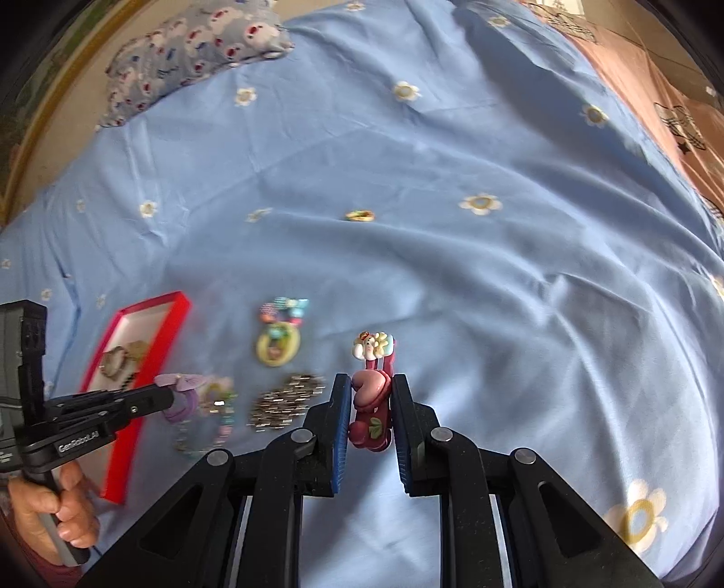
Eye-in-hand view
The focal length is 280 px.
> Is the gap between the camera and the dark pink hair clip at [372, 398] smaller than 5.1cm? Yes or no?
No
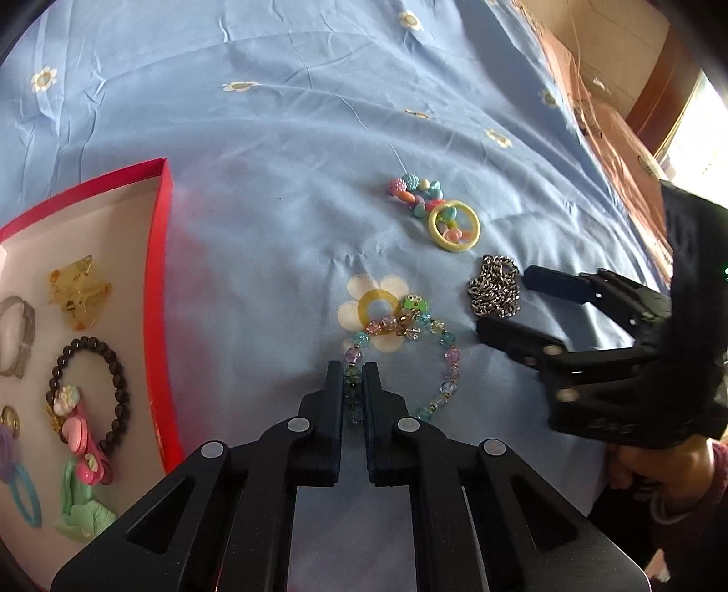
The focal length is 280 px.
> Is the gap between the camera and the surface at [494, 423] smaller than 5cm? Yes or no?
No
